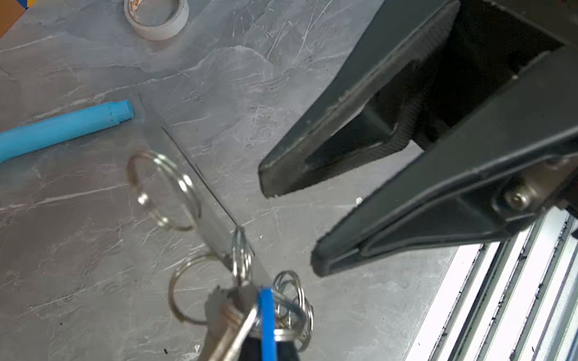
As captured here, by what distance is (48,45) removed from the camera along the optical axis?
525 mm

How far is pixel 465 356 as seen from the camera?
17.08 inches

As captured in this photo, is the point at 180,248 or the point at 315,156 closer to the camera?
the point at 315,156

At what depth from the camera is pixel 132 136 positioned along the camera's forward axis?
49.1cm

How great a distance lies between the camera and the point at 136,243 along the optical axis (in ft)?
1.508

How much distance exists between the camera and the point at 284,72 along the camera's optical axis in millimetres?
510

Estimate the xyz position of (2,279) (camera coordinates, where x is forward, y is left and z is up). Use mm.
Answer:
(452, 359, -114)

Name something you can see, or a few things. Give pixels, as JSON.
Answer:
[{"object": "keys", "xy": [219, 334]}]

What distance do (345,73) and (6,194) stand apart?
1.773ft

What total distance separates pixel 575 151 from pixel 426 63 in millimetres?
50

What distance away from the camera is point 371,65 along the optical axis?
10.9 centimetres

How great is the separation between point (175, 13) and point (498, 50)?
19.60 inches

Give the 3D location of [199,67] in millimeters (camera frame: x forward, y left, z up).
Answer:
(514, 130, 155)

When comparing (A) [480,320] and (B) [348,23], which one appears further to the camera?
(B) [348,23]

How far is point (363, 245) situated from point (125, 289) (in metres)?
0.421

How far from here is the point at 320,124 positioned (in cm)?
11.0

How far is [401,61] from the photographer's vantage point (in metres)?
0.113
